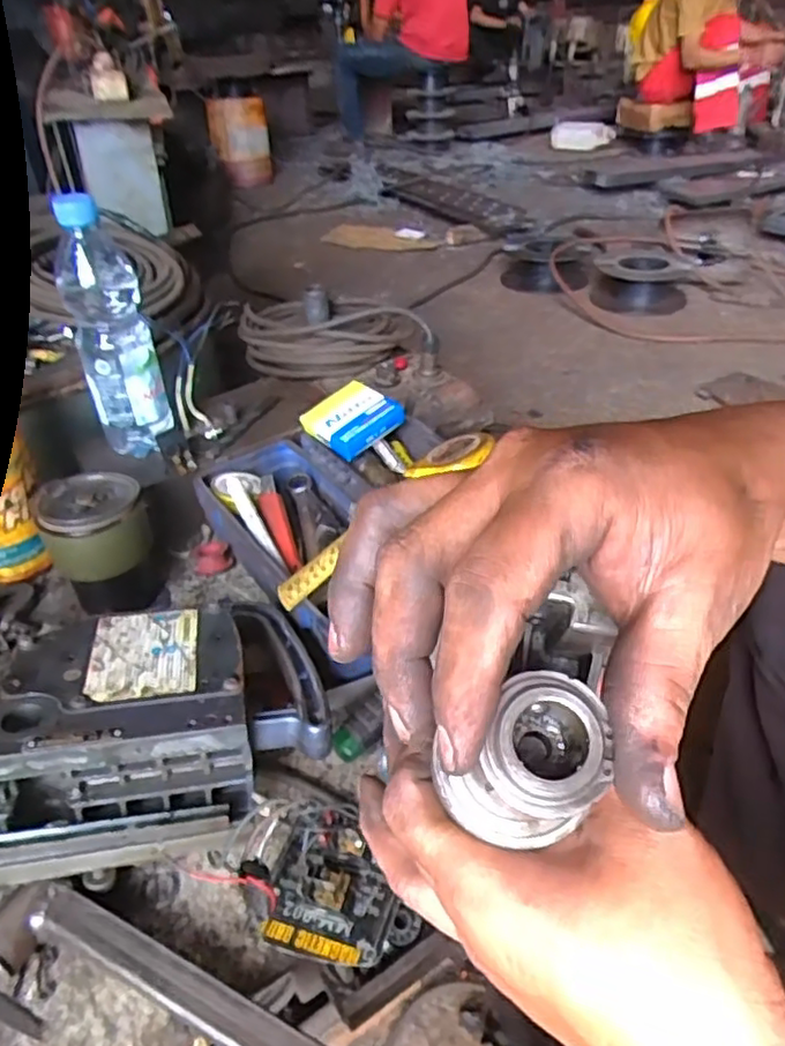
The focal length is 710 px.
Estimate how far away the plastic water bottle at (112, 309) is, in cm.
66.5
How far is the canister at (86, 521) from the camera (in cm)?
60.4
